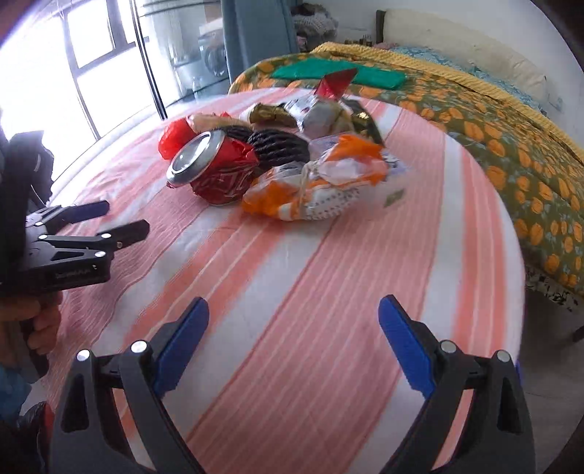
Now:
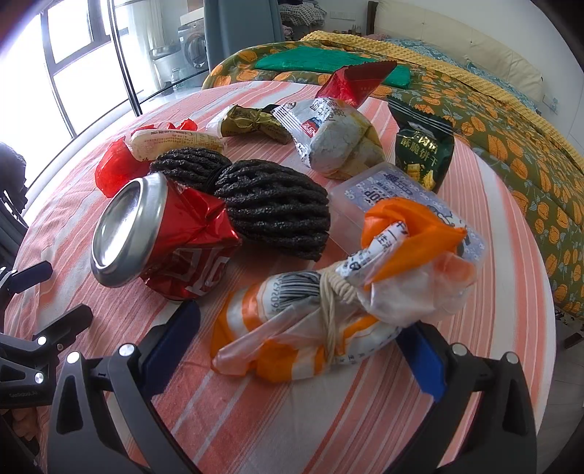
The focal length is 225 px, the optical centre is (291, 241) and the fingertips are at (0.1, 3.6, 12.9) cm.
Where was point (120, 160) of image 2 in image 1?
[180, 132]
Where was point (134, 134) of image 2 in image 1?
[191, 116]
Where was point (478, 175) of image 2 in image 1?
[439, 146]
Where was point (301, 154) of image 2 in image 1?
[299, 127]
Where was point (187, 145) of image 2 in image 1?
[228, 124]
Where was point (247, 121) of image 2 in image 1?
[267, 113]
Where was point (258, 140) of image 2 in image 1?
[275, 125]
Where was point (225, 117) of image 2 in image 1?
[252, 110]
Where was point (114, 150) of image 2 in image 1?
[175, 126]
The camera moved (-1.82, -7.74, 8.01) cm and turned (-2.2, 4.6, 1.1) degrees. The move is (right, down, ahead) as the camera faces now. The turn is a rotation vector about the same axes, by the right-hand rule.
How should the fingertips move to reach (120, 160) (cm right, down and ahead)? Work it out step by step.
In image 1: (180, 132)
Lens distortion: too large to triangulate
Estimated depth: about 14.8 cm
Right of the camera: about -15.3 cm
Down from the camera: about -7.2 cm
Offset = (right, down, depth) - fingertips = (-15.3, -7.2, 14.8) - (0.1, 3.6, 12.9) = (-15.4, -10.8, 1.9) cm
Between the fingers? no
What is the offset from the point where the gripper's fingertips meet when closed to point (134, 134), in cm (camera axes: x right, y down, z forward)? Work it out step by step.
In image 1: (191, 116)
Lens distortion: too large to triangulate
Estimated depth: about 14.0 cm
Right of the camera: about -13.4 cm
Down from the camera: about -9.1 cm
Offset = (right, down, depth) - fingertips = (-13.4, -9.1, 14.0) - (0.1, 3.6, 12.9) = (-13.5, -12.7, 1.1) cm
Between the fingers? no
